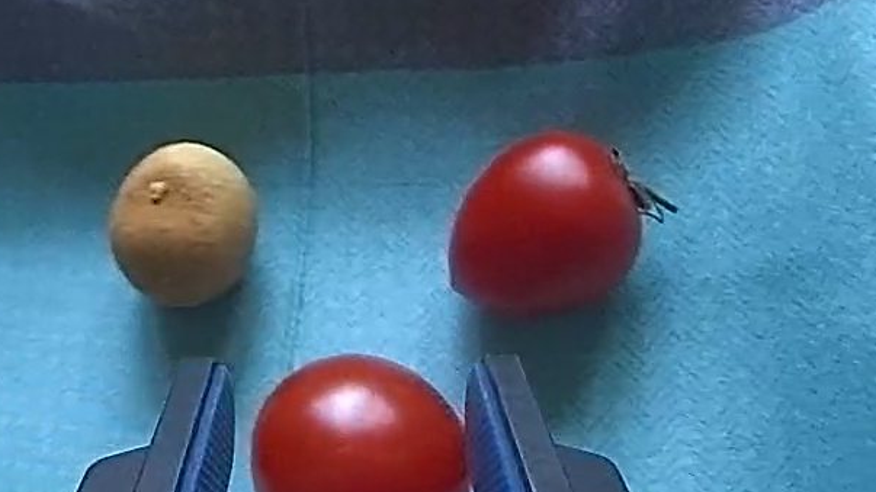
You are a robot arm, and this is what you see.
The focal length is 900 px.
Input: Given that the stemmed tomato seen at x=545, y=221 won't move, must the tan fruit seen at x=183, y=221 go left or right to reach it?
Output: Right
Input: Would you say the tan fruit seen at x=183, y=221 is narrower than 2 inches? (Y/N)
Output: Y
